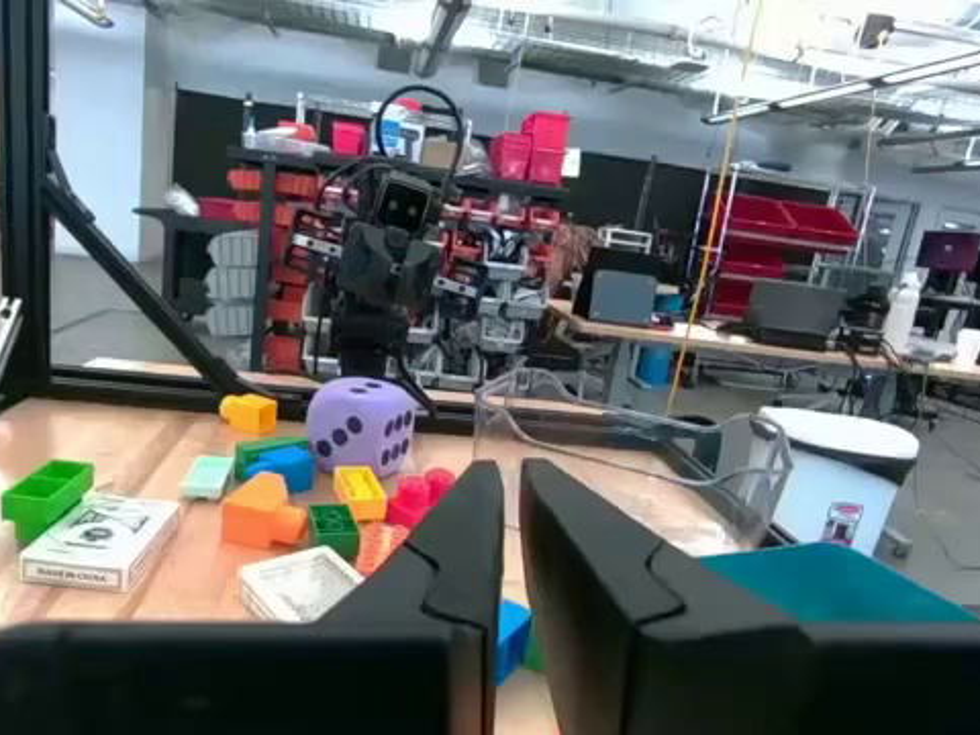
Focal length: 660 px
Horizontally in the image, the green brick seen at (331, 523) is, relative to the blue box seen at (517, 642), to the left.
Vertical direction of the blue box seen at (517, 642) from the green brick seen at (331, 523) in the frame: down
